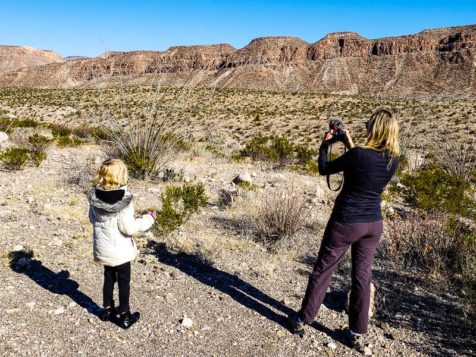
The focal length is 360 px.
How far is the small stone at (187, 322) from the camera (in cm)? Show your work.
Endpoints: (180, 321), (193, 321)
Real size ≈ 10.0 cm
Size in the image = 193 - 180 = 13 px
Depth = focal length · real size / size in the image = 360 · 10.0 / 13 = 276.9 cm
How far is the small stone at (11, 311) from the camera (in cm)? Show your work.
Endpoints: (5, 312), (19, 309)
Real size ≈ 11.0 cm
Size in the image = √((19 - 5)² + (312 - 309)²) = 14 px
Depth = focal length · real size / size in the image = 360 · 11.0 / 14 = 282.9 cm
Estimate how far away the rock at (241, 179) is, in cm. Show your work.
Endpoints: (232, 180), (251, 179)
Real size ≈ 36.8 cm
Size in the image = √((251 - 232)² + (180 - 179)²) = 19 px
Depth = focal length · real size / size in the image = 360 · 36.8 / 19 = 697.3 cm
